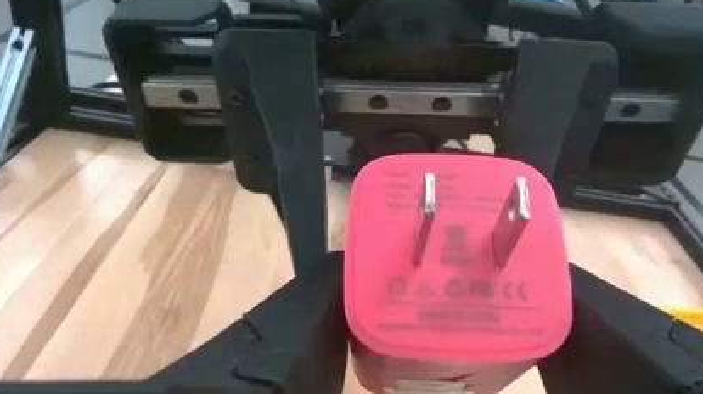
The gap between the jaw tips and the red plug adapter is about 3 cm.
